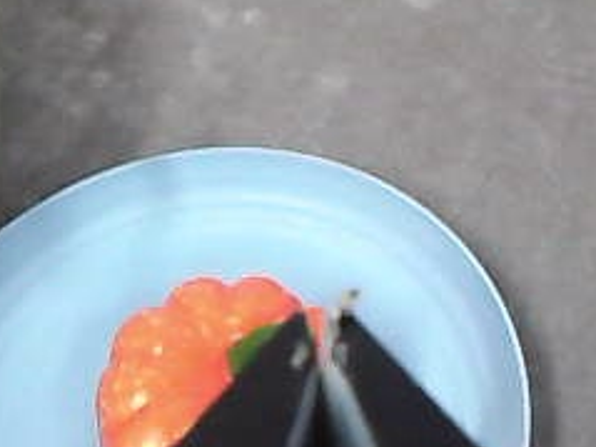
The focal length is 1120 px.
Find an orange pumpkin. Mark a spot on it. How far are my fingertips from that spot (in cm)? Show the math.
Where the fingertips would meet: at (320, 341), depth ≈ 13.4 cm
Orange pumpkin: at (165, 375), depth ≈ 31.2 cm
Ahead = object depth − fingertip depth = 31.2 − 13.4 = 17.8 cm
Right of the fingertips ≈ -4.3 cm
Down from the fingertips ≈ 4.4 cm
Total distance = √(ahead² + right² + down²) = √(17.8² + (-4.3)² + 4.4²) = 18.8 cm
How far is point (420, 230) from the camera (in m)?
0.387
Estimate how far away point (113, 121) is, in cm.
46.0
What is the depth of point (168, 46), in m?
0.487
